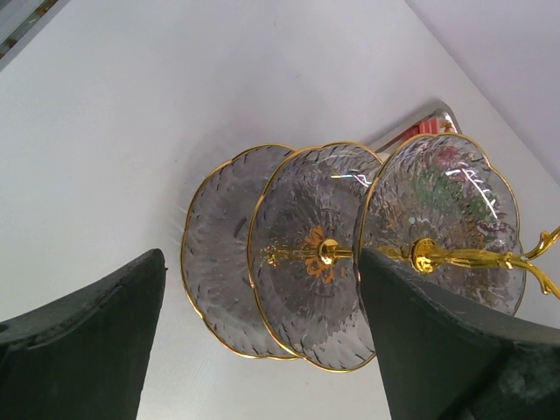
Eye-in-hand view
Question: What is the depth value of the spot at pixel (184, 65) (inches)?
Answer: 16.5 inches

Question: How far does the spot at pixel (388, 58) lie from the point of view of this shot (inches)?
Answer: 22.9 inches

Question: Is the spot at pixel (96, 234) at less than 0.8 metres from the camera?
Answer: Yes

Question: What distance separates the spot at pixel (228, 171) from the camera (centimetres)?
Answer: 41.4 centimetres

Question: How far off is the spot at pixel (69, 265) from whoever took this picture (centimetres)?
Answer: 34.5 centimetres

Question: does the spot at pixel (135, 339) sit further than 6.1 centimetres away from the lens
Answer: Yes

